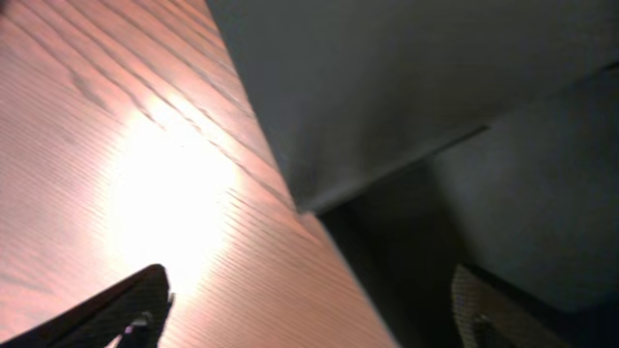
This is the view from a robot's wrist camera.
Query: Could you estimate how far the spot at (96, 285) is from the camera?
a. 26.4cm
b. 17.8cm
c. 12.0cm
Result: a. 26.4cm
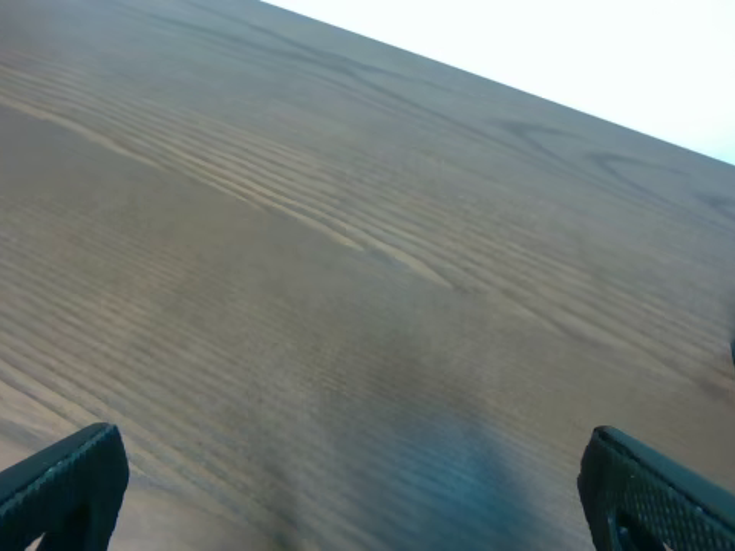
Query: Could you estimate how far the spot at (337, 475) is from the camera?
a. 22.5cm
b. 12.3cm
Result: a. 22.5cm
